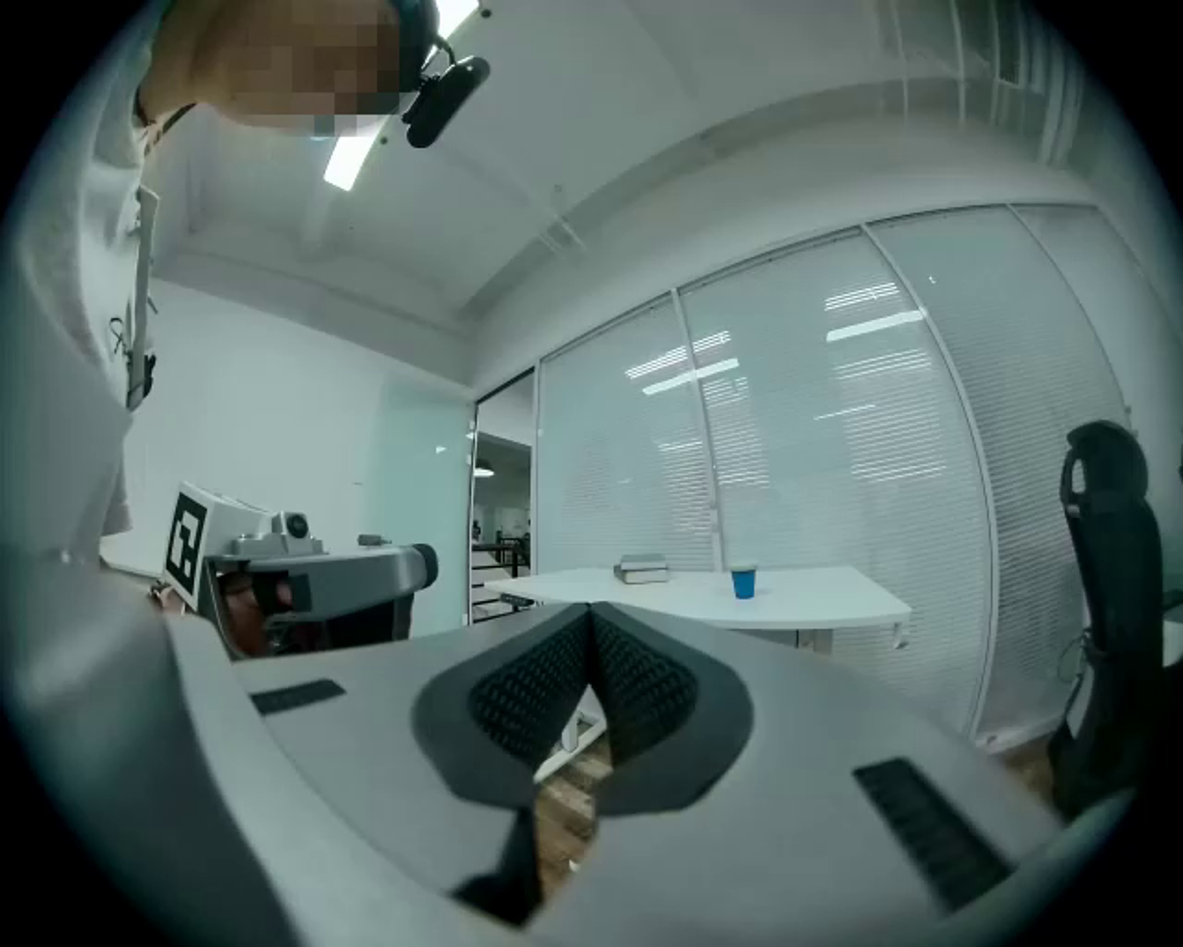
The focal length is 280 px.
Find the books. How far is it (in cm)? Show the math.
Pixel: (642, 570)
Edge pixels: (614, 568), (668, 568)
Span in the image = 668 - 614 = 54 px
Physical span ≈ 19.2 cm
Distance = focal length * physical span / span in the image = 280 * 19.2 / 54 = 99.6 cm
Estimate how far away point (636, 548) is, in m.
1.29
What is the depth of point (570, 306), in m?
1.93
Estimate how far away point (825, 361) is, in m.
0.92
